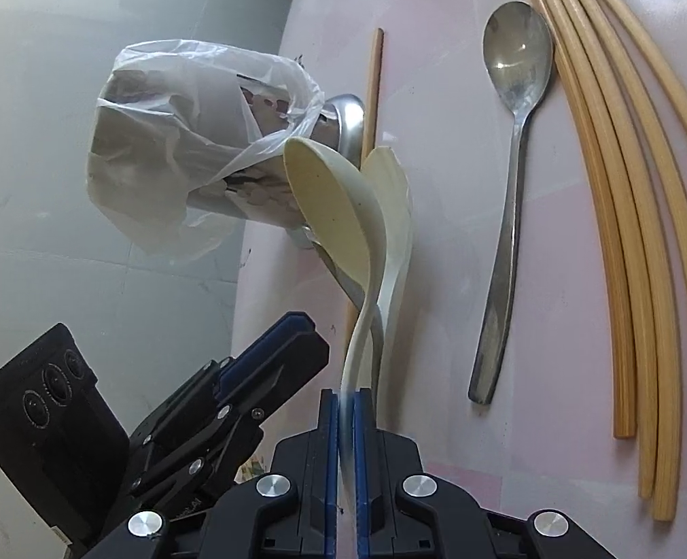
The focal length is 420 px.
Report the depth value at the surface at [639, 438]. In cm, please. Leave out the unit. 9.2
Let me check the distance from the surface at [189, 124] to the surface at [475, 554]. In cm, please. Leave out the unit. 24.4
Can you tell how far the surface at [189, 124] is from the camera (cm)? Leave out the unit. 22.3
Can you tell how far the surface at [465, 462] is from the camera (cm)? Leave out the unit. 15.1
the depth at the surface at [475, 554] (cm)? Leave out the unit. 6.1
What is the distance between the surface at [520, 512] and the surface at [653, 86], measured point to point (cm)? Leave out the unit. 15.9
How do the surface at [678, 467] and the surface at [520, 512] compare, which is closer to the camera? surface at [678, 467]
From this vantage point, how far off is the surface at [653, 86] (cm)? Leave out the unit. 10.4
